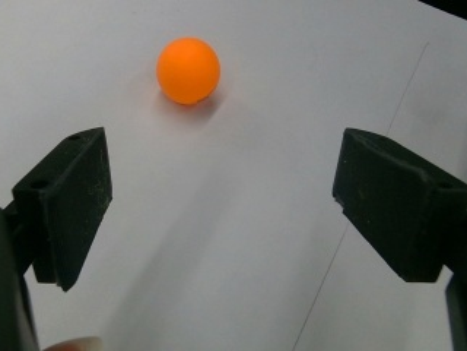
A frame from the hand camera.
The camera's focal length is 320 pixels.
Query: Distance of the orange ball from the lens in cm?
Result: 19 cm
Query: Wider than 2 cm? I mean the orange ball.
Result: Yes
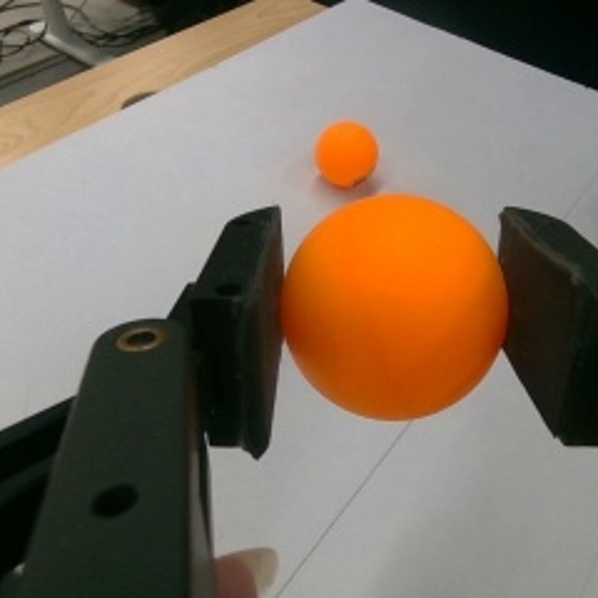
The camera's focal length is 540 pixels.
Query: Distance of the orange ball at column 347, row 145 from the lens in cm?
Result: 33 cm
